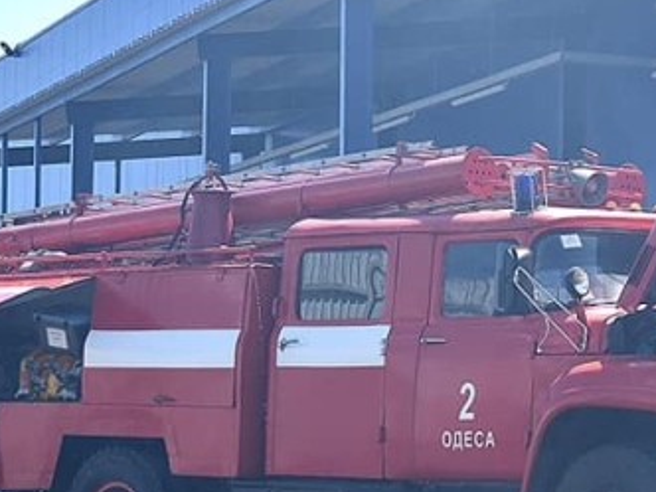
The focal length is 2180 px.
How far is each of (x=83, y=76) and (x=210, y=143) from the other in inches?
263

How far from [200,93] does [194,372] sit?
26.0m

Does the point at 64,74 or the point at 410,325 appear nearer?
the point at 410,325

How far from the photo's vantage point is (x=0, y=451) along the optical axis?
49.5 feet

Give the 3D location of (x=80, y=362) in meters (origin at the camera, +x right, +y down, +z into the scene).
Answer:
(-1.68, 0.79, 14.86)

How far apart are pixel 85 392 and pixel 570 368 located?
13.4ft

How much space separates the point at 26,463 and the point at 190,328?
1.77m

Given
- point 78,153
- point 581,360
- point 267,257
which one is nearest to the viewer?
point 581,360

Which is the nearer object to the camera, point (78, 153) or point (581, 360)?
point (581, 360)

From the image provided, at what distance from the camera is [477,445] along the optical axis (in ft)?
40.3

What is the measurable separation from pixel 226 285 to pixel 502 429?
250 cm

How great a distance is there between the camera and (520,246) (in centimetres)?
1234

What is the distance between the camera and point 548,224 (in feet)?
40.5

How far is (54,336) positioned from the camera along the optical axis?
48.9 feet

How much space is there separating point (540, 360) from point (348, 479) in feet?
5.35

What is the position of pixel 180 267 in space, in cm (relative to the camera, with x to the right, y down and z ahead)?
(-96, 14, 1426)

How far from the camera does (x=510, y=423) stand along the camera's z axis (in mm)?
12111

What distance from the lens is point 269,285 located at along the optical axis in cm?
1374

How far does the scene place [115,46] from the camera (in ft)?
145

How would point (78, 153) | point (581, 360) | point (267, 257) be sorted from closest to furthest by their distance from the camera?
point (581, 360) < point (267, 257) < point (78, 153)

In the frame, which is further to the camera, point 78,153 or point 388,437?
point 78,153

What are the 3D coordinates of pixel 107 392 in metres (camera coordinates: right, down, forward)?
(-1.45, 0.97, 14.46)

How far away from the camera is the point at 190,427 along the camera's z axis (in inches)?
544
